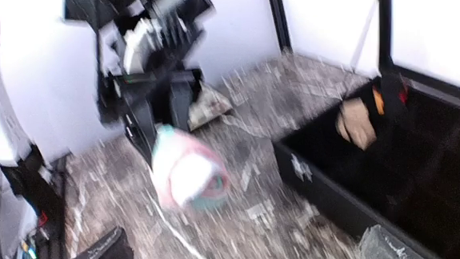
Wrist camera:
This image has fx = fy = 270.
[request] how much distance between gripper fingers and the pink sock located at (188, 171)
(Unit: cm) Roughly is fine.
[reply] Roughly 8 cm.
